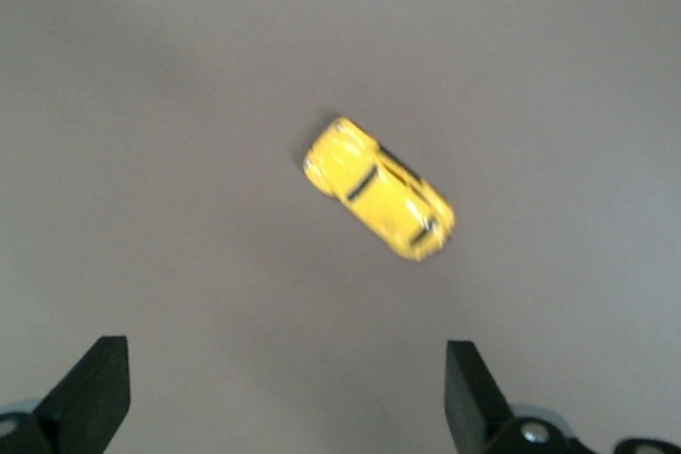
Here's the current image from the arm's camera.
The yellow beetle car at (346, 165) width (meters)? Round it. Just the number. 0.05
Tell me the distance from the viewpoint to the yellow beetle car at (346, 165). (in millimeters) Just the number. 337
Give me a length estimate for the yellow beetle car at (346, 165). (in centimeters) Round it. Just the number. 11
